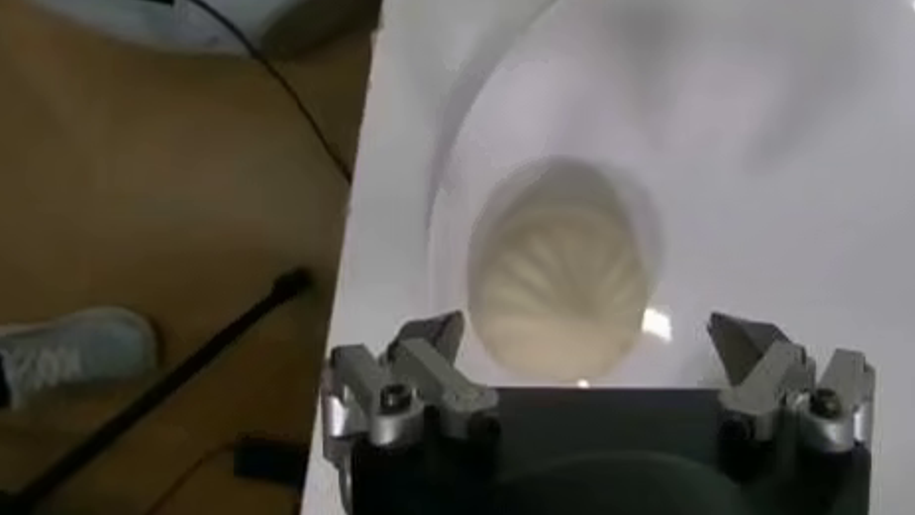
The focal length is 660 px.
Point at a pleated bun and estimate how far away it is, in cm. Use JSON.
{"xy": [559, 286], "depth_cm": 27.4}
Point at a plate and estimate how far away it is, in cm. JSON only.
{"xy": [848, 143], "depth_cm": 30.8}
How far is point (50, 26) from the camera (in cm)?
104.7
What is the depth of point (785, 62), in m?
0.300
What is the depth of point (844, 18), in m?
0.295
